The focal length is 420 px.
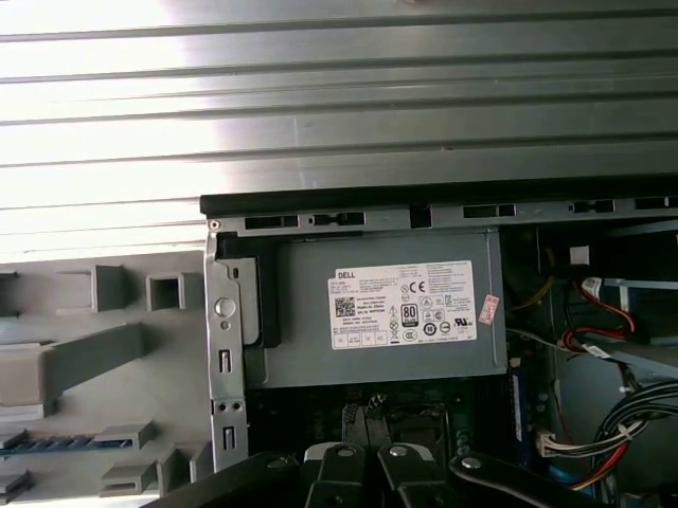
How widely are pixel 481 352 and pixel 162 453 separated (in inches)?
11.70

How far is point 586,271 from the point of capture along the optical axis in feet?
1.045

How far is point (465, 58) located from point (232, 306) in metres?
0.326

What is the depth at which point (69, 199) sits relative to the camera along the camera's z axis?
37.8cm

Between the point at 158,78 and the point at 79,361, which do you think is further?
the point at 158,78

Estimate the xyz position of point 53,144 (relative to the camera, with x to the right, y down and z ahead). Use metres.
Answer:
(-0.260, -0.106, 0.380)

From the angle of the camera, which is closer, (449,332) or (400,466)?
(400,466)

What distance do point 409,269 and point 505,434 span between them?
0.716 feet

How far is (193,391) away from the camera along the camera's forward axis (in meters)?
0.370

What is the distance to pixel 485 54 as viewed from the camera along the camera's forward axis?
389mm

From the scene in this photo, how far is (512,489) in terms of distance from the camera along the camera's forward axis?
0.285 ft

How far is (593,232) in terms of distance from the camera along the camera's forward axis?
232mm

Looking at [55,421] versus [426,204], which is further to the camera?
[55,421]

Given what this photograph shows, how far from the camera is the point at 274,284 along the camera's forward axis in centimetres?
21.9

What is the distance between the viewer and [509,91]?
0.388 meters

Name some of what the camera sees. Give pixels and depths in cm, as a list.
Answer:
- ram (42, 440): 35.9 cm
- fixture (65, 360): 25.2 cm

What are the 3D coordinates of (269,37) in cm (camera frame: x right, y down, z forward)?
(-6.3, -20.6, 38.7)

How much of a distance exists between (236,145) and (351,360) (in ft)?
0.807
